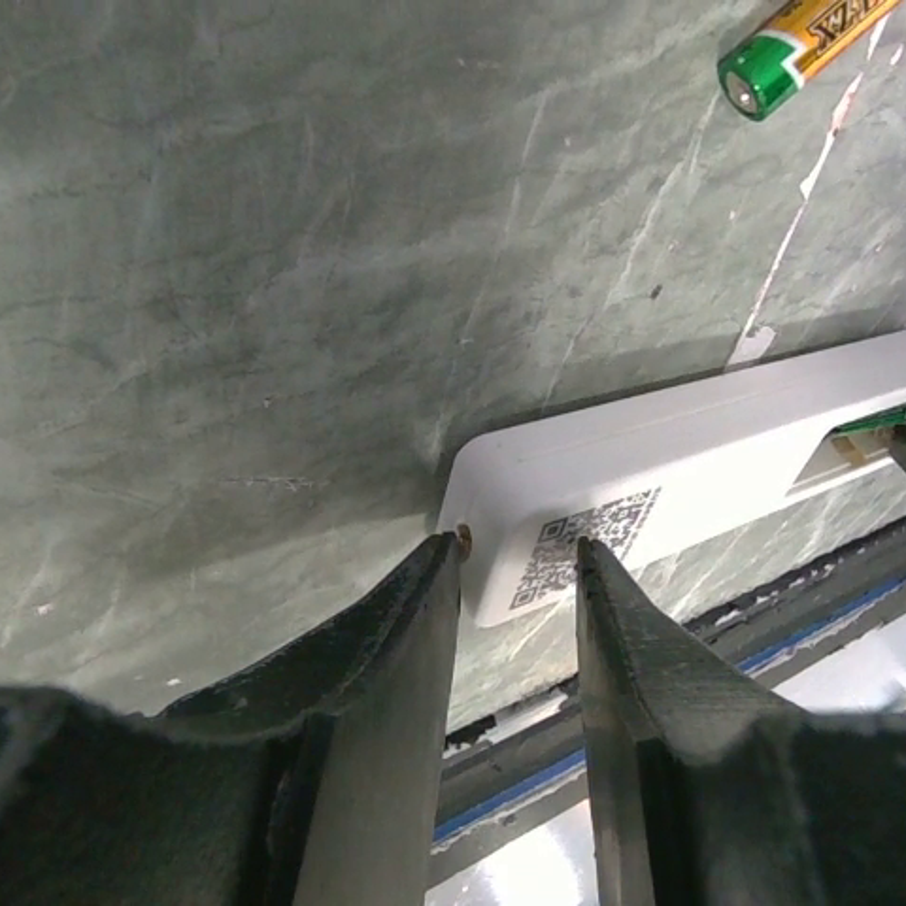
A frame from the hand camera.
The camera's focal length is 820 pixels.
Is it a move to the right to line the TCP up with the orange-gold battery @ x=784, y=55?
Yes

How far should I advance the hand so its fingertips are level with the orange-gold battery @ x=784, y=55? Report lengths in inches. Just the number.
1.5

